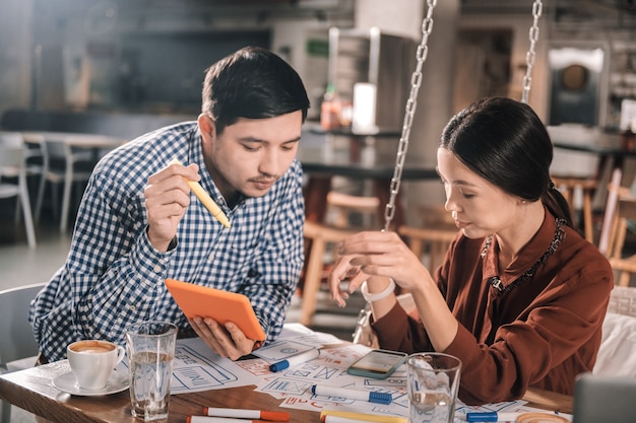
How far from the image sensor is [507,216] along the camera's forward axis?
1711 mm

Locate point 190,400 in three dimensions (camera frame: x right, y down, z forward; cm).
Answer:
(-24, 36, 142)

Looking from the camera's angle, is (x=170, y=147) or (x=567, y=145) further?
(x=567, y=145)

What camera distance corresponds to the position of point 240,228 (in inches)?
82.2

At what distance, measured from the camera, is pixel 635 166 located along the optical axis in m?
10.7

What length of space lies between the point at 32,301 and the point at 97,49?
12.4 meters

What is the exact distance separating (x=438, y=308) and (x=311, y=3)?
33.6 feet

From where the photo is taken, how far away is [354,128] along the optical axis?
7.71m

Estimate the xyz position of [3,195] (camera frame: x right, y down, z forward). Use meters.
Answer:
(-2.98, -0.15, 7.11)

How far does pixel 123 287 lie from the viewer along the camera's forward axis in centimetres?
181

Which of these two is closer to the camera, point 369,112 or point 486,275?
point 486,275

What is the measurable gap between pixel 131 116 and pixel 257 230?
8.78m

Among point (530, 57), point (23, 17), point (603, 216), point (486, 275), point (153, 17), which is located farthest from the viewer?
point (153, 17)

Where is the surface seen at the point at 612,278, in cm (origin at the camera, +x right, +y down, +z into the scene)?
(66, 15, 169)

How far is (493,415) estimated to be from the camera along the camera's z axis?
54.9 inches

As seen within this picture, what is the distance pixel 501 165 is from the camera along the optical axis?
1.66m

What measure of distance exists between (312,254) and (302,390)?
326cm

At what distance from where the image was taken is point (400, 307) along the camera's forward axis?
6.04 ft

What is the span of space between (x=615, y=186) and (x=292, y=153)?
5.59m

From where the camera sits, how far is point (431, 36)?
26.3 ft

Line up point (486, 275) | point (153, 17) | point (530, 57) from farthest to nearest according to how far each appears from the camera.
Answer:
point (153, 17), point (530, 57), point (486, 275)

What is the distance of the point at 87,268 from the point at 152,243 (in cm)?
29

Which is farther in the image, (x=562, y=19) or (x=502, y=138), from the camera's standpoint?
(x=562, y=19)
